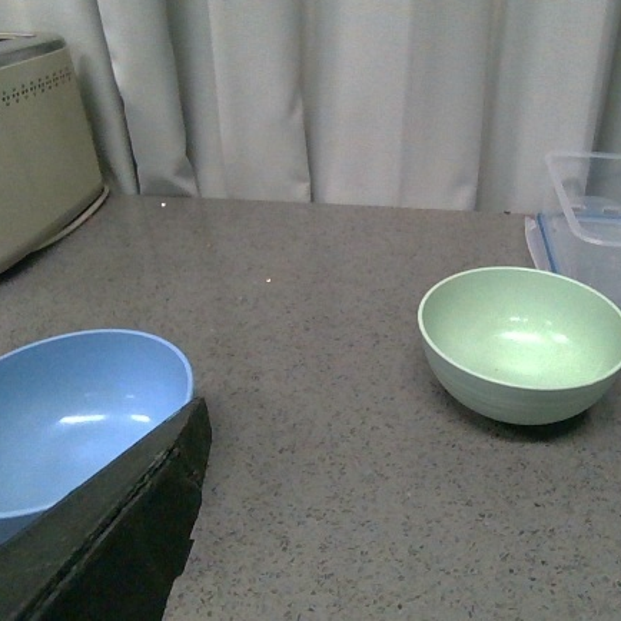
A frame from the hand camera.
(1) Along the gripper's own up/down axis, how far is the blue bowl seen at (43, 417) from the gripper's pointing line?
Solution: 17.9 cm down
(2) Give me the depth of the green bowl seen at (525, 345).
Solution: 42.3 cm
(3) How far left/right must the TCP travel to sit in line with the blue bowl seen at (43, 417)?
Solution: 22.2 cm left
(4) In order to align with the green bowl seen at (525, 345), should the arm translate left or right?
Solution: right
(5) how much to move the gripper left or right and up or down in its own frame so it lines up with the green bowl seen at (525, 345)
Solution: 9.5 cm right, 18.1 cm down
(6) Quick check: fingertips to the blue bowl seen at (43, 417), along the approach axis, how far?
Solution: 18.8 cm
